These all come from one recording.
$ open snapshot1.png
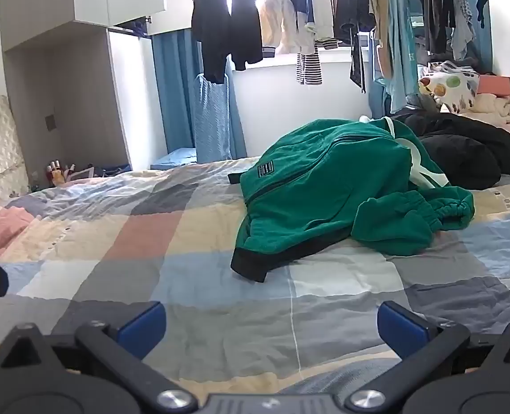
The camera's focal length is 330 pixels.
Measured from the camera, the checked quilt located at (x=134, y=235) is 772 millimeters away.
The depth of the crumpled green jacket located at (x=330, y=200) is 658 millimeters.
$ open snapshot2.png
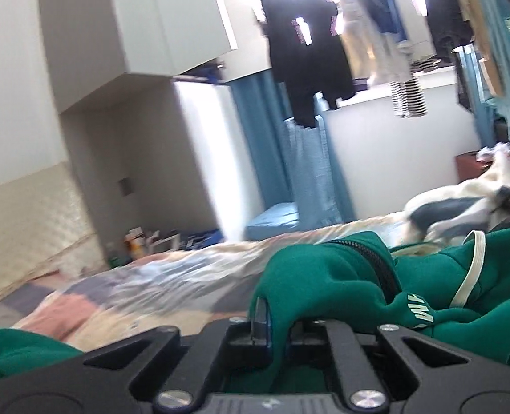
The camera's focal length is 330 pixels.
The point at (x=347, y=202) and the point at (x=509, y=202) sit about 1634 millimeters from each other.
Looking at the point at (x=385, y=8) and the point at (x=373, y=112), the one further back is the point at (x=373, y=112).
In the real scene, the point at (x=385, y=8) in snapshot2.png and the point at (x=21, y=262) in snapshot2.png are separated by 1849 millimeters, point to point.
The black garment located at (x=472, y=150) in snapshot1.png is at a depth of 708 millimeters.
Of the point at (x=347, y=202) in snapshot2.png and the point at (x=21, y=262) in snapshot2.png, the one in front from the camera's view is the point at (x=21, y=262) in snapshot2.png.
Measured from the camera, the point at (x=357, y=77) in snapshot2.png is 1499 millimeters away.
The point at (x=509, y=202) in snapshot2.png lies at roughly 535 millimeters from the camera.
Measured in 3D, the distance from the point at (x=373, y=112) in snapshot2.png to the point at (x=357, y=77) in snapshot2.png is 584 millimeters.
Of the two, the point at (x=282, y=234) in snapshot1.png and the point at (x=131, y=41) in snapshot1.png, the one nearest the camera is the point at (x=282, y=234) in snapshot1.png.
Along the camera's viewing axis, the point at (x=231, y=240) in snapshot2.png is 1715 millimeters out.
